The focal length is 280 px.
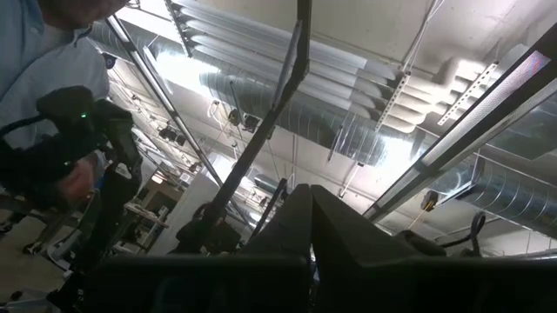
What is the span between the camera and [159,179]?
16.755 ft

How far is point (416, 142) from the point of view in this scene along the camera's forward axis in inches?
97.55

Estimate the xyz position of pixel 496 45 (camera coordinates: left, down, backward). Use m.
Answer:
(-1.341, -0.670, -1.706)

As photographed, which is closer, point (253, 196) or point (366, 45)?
point (366, 45)

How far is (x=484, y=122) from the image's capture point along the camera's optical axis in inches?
64.46

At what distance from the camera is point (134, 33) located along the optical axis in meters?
3.051

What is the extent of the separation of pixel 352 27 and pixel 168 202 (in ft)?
13.817

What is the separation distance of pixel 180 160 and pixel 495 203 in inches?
183.19

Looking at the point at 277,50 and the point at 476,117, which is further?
the point at 277,50

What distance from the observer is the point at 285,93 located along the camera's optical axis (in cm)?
100.9

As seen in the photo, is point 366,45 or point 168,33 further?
point 168,33

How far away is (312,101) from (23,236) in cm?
363.8

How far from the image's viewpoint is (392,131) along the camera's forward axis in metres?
2.554

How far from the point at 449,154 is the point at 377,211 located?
4.948ft

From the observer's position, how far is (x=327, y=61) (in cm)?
226.9

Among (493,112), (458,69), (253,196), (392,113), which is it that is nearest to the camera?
(493,112)

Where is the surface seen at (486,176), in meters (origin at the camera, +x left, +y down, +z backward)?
(-1.834, 0.191, -2.453)

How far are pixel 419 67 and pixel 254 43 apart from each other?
4.404ft

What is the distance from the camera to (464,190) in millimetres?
2590

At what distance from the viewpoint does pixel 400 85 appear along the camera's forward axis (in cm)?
211.1

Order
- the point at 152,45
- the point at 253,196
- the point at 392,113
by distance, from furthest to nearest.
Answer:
the point at 253,196 > the point at 152,45 > the point at 392,113

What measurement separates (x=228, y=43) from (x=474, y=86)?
1.997 meters

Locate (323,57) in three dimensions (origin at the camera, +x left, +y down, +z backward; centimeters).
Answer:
(-36.8, -78.2, -225.7)
